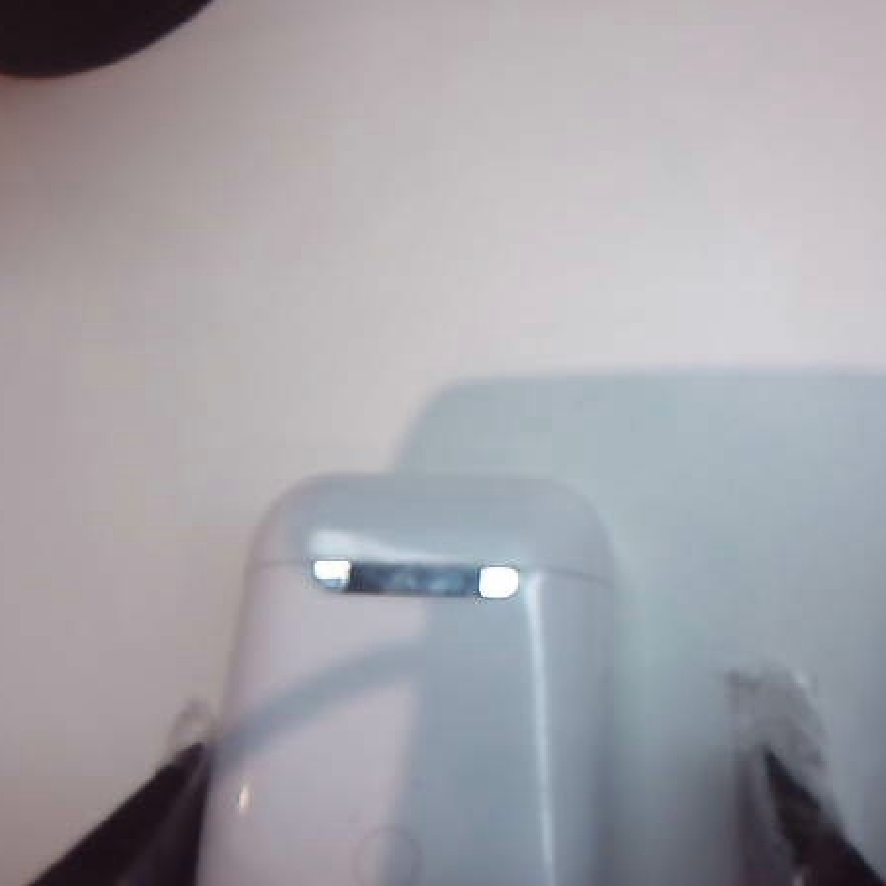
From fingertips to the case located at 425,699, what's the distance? 0.9 cm
